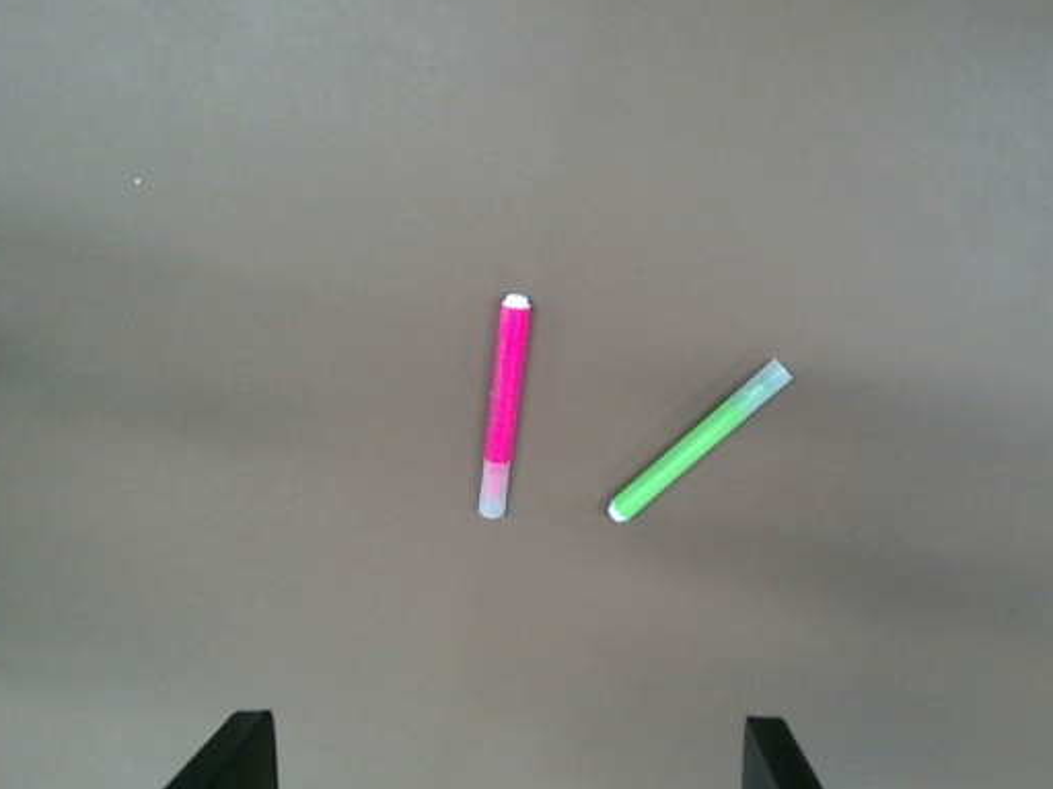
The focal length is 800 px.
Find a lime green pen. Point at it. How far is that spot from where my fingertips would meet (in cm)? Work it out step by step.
Where the fingertips would meet: pixel (518, 736), depth ~ 16.4 cm
Lime green pen: pixel (722, 422), depth ~ 45.4 cm
Ahead = object depth - fingertip depth = 45.4 - 16.4 = 29.0 cm
Right of the fingertips ~ 9.7 cm
Down from the fingertips ~ -7.4 cm
Straight-line distance = sqrt(ahead**2 + right**2 + down**2) = sqrt(29.0**2 + 9.7**2 + (-7.4)**2) = 31.5 cm
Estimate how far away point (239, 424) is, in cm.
47.3
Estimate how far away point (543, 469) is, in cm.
47.8
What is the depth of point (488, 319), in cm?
45.0
